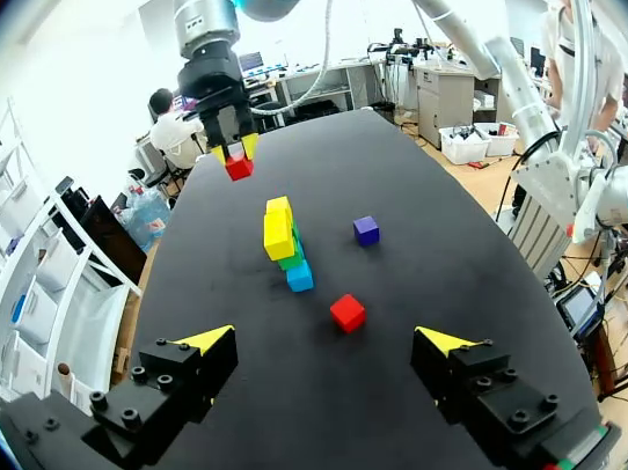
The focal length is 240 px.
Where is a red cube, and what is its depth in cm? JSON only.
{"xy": [349, 314], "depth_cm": 27.2}
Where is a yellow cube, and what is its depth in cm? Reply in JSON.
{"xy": [277, 229], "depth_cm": 30.3}
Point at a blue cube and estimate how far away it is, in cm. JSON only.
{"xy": [300, 279], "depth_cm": 32.2}
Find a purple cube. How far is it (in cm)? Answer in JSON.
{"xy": [366, 229], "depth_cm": 35.6}
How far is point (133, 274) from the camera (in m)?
1.493
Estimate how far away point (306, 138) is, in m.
0.710
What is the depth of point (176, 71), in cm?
214.0
